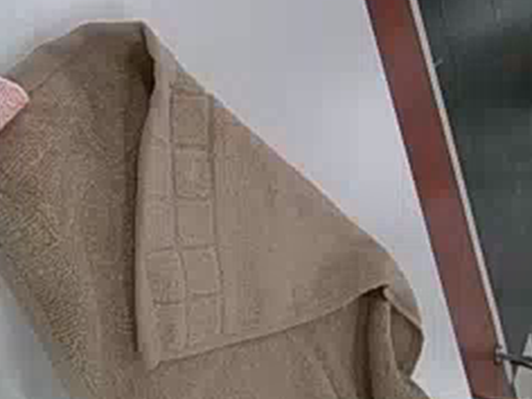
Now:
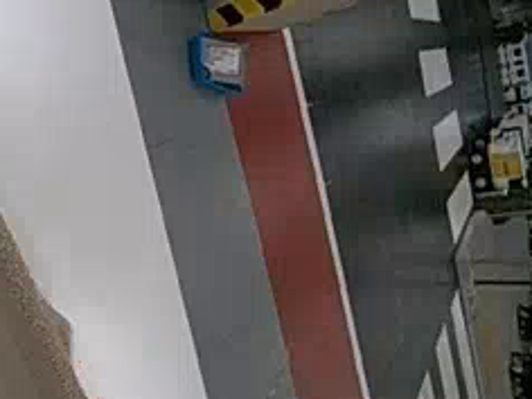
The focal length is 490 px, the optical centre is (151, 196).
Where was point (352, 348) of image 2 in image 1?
[473, 244]
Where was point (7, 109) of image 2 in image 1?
out of view
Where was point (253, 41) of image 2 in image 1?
out of view
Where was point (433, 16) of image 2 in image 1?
out of view
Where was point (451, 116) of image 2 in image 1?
out of view
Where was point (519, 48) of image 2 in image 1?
out of view
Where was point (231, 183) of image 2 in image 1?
hidden
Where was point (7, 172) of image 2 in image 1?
out of view
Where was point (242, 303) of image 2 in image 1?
hidden
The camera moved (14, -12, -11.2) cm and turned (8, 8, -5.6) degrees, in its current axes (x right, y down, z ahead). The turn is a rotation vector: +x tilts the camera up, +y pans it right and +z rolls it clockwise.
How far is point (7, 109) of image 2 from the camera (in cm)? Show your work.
Same point in image 1: out of view, so can't triangulate
Depth by eye ≈ 48.2 cm
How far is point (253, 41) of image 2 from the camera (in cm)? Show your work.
Same point in image 1: out of view, so can't triangulate
Depth by eye ≈ 261.4 cm
